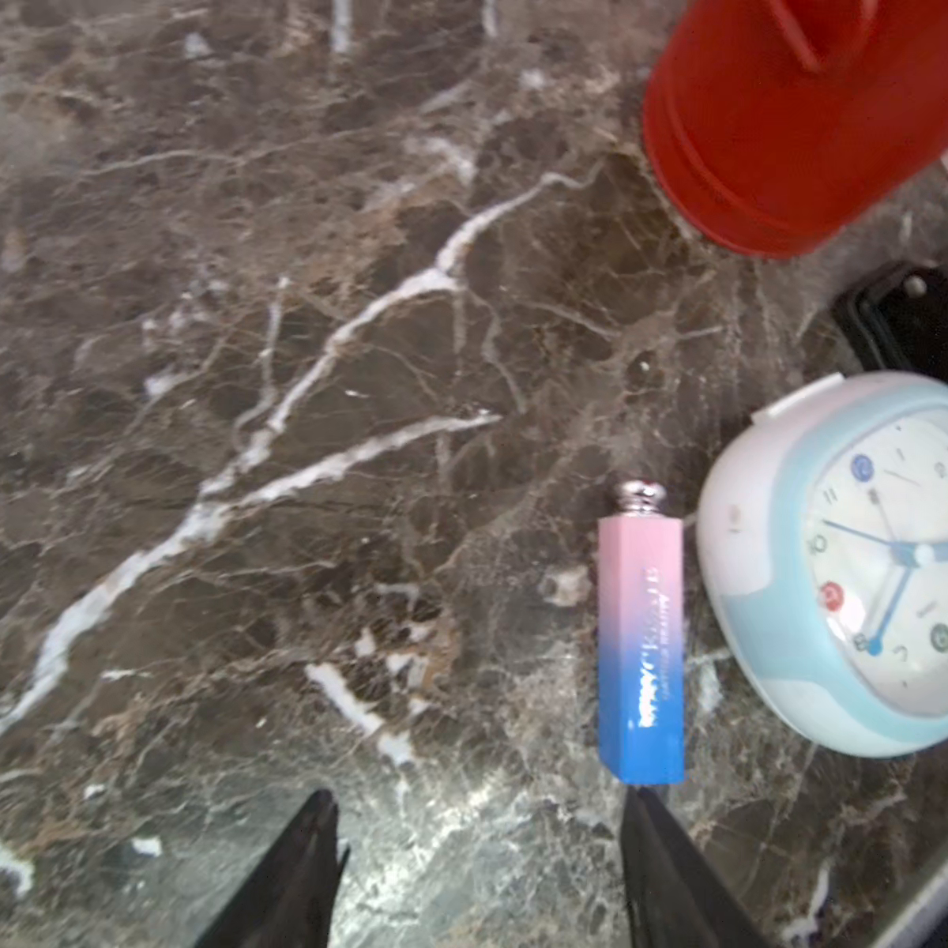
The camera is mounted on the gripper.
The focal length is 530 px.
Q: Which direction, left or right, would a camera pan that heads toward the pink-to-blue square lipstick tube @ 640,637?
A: right
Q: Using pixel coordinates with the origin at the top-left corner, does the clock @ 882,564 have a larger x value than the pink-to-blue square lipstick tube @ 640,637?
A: yes
